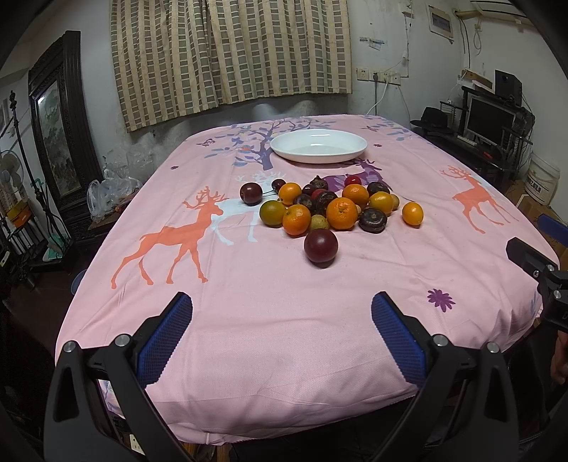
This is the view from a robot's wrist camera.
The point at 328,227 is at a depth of 29.9 cm.
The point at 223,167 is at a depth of 51.5 cm.
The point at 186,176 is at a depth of 49.9 cm.
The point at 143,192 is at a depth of 45.9 cm.
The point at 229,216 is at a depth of 36.0 cm.
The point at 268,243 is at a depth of 29.9 cm.
